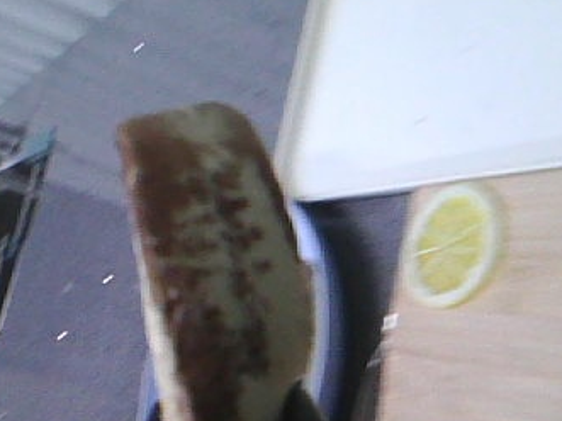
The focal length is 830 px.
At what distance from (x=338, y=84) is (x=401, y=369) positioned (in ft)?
0.762

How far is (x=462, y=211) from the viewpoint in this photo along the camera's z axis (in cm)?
38.3

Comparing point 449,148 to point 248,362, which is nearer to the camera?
point 248,362

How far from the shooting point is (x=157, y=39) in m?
0.940

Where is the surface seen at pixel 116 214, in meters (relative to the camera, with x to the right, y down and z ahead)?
(-0.173, 0.004, 0.869)

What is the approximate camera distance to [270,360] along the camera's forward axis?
0.094 metres

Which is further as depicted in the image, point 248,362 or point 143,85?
point 143,85

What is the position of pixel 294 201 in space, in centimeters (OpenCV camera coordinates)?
(0.9, -0.6, 54.5)

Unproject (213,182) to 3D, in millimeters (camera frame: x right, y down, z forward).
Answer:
(-8, -3, 97)

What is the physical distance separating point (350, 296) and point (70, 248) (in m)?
0.580

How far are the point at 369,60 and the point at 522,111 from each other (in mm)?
152

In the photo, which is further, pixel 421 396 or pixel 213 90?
pixel 213 90

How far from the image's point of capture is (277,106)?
627mm

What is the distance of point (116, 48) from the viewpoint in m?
1.084

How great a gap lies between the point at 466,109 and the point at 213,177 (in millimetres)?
356

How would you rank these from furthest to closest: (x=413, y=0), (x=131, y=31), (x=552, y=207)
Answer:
1. (x=131, y=31)
2. (x=413, y=0)
3. (x=552, y=207)

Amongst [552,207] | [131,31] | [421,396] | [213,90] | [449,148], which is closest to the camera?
[552,207]

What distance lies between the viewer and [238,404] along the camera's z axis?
91mm

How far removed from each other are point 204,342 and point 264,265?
0.012m

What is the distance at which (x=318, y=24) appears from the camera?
1.976 feet

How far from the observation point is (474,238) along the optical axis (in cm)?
37.1

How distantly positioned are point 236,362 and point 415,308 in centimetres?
30.9

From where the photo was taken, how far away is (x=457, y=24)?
46.8 centimetres
